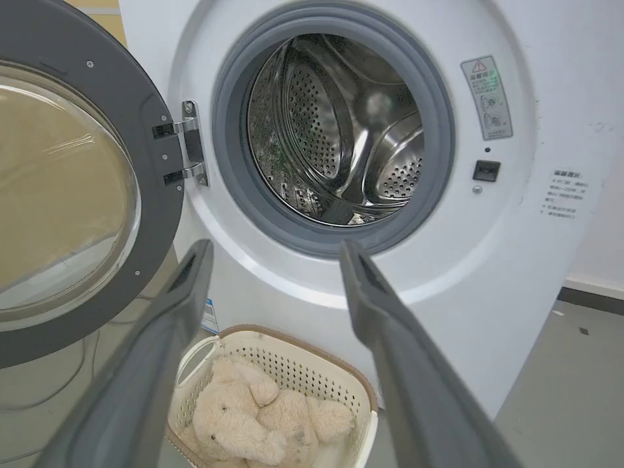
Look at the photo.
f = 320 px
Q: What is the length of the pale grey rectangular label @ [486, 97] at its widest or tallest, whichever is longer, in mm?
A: 82
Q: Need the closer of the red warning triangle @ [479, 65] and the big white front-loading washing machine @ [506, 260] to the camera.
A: red warning triangle
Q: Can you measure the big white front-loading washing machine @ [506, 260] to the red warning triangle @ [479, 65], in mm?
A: 209
